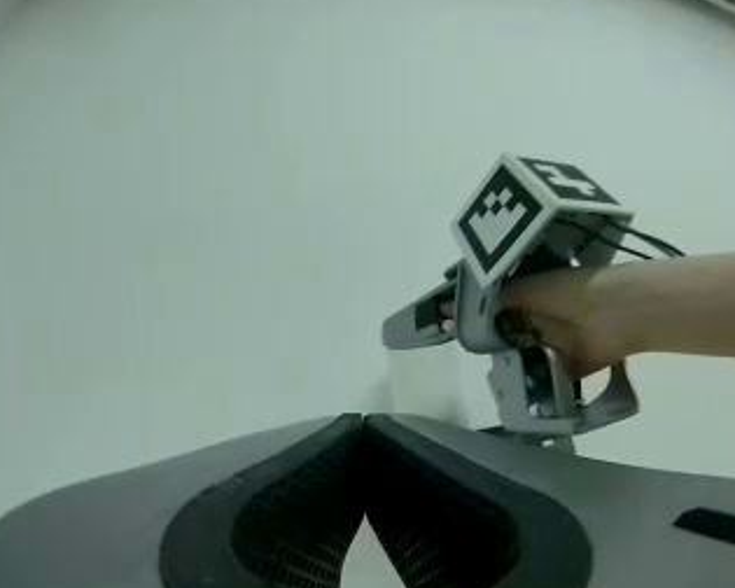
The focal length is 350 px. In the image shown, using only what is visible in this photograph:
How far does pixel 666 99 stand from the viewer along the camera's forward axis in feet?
2.146

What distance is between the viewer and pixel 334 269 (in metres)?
0.435

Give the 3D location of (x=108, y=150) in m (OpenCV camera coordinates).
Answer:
(-0.426, -0.225, 0.463)

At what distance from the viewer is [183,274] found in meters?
0.413

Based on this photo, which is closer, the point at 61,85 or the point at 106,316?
the point at 106,316

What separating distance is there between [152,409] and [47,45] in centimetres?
94.2

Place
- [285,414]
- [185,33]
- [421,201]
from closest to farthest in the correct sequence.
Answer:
[285,414] < [421,201] < [185,33]

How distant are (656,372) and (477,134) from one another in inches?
17.97

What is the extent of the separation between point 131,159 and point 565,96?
0.821m

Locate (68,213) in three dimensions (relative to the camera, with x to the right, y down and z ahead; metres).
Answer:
(-0.449, -0.108, 0.421)

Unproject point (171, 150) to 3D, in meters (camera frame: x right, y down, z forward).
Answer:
(-0.306, -0.218, 0.473)

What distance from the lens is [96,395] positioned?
35.2cm

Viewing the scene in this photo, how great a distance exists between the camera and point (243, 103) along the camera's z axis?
0.517 meters

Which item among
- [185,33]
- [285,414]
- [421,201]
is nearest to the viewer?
[285,414]

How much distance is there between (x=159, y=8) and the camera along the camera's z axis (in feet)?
2.001

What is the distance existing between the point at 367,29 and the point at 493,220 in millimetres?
676

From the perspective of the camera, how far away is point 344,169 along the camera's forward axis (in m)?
0.488

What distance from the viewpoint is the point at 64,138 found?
464mm

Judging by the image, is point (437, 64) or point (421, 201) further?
point (437, 64)

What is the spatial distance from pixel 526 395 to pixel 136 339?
41.1 cm

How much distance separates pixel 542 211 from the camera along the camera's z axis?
162mm

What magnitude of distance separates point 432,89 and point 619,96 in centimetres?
46.6

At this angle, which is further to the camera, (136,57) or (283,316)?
(136,57)
